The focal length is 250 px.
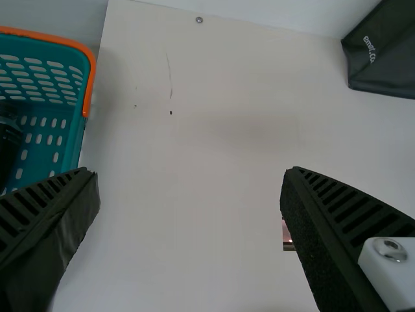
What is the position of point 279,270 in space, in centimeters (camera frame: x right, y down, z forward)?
(10.9, 17.8, 37.9)

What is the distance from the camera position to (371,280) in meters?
0.061

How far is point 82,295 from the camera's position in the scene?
320 millimetres

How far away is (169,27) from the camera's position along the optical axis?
1.556 feet

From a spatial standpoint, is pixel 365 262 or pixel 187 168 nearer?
pixel 365 262

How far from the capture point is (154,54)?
45.0cm

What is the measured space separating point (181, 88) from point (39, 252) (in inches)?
15.51

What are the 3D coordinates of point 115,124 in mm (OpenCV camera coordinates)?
(-145, -43, 397)

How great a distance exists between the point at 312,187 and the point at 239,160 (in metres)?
0.324

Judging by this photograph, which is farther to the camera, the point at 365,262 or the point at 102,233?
the point at 102,233

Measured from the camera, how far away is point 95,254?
0.337 m

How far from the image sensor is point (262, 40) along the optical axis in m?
0.510

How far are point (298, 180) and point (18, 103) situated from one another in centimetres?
58.9

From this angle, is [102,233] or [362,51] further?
[362,51]

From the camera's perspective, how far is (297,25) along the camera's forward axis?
20.48 inches

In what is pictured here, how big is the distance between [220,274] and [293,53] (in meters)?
0.435

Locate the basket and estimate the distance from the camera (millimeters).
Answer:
[71, 139], 323 millimeters

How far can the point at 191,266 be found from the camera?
35.6cm
